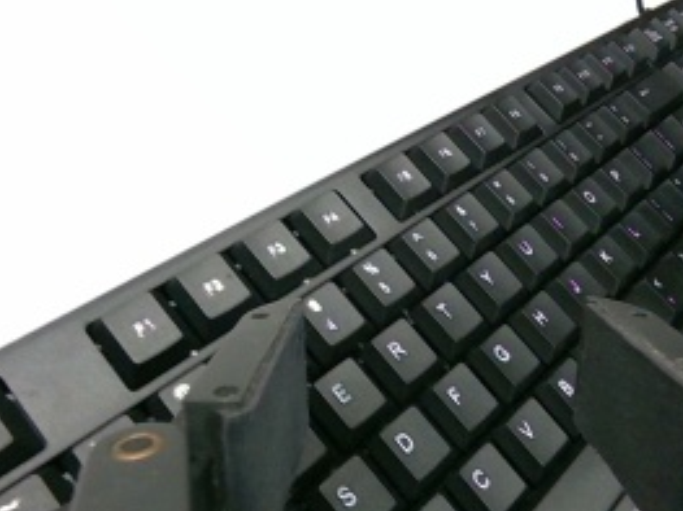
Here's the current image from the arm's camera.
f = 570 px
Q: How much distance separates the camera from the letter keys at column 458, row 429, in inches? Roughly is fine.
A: 6
